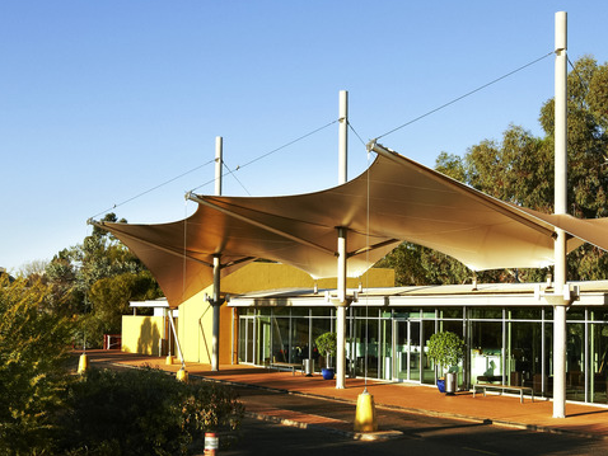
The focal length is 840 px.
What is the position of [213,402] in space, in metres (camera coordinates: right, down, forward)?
(-1.22, 2.33, 11.01)

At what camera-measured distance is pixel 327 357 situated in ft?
114

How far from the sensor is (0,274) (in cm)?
934

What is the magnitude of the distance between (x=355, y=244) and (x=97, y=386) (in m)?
20.3

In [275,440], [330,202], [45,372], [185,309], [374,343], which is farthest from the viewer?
[185,309]

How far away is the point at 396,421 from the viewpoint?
63.8ft

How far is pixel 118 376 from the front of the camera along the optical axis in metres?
11.6

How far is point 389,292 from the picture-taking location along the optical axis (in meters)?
30.9

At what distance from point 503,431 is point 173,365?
76.7ft

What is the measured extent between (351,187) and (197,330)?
24.4m

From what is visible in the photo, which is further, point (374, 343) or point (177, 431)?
point (374, 343)

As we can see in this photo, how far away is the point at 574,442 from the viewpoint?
53.2 feet

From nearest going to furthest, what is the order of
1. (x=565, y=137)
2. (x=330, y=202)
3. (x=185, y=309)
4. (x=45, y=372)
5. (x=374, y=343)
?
(x=45, y=372) < (x=565, y=137) < (x=330, y=202) < (x=374, y=343) < (x=185, y=309)

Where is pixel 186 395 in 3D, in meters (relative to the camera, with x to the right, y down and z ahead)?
(-1.55, 2.22, 10.87)

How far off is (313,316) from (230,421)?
25120 mm

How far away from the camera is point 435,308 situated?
29.6 m

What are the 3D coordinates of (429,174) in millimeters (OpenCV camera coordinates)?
(2665, -1120, 18105)

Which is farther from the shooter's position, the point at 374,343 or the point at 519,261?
the point at 374,343

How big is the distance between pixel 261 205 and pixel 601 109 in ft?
86.9

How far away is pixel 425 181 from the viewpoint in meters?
19.5

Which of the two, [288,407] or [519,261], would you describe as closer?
[288,407]

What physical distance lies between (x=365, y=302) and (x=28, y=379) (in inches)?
895

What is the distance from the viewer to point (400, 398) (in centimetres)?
2548
